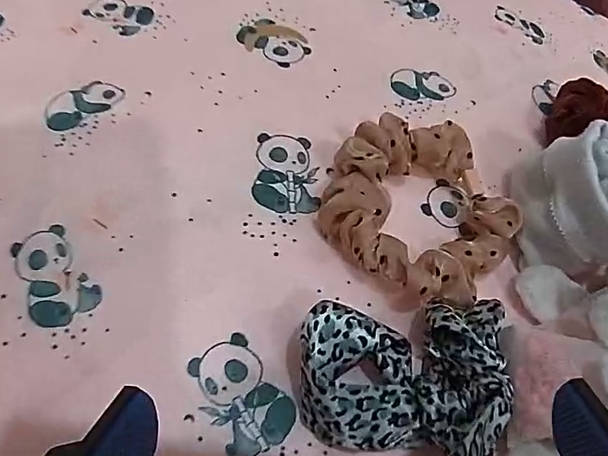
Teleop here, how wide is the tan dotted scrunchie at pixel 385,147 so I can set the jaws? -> 7.1 centimetres
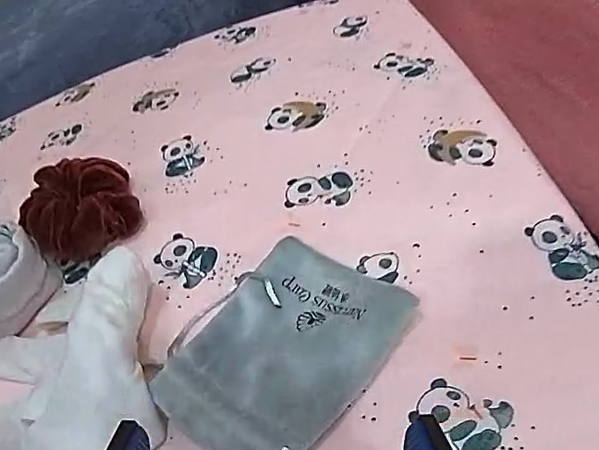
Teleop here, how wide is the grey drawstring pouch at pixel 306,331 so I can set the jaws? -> 9.3 centimetres
